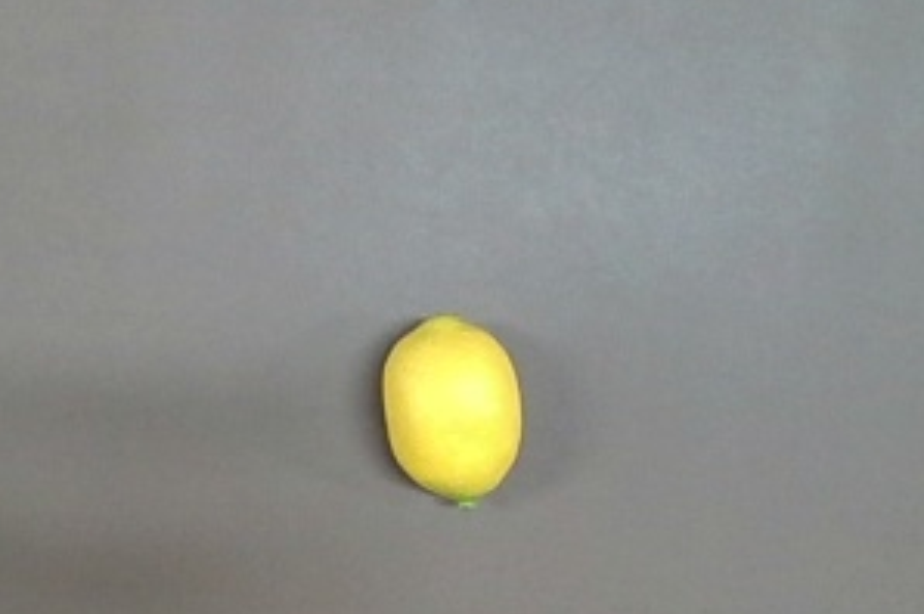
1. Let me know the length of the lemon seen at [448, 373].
~86 mm
